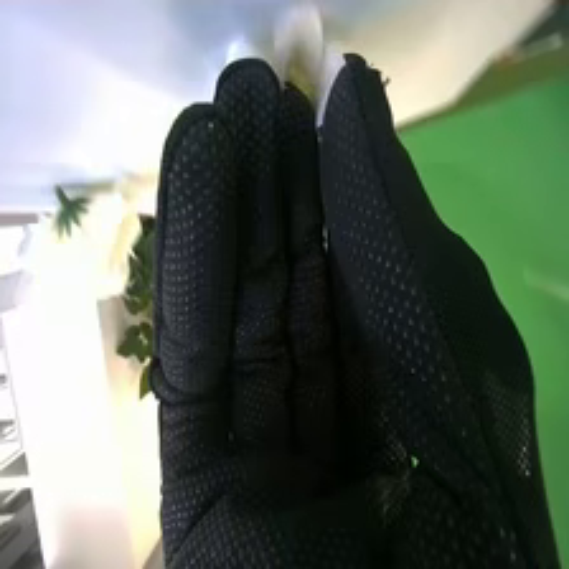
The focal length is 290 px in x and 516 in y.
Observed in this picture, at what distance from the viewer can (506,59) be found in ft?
0.593

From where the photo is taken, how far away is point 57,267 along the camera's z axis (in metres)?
0.165

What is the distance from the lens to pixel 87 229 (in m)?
0.164

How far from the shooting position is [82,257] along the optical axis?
0.163 meters

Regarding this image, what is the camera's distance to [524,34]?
0.156 metres

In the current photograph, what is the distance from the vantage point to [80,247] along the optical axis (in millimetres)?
164

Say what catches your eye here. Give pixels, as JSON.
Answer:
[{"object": "pale bloom", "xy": [303, 49]}]
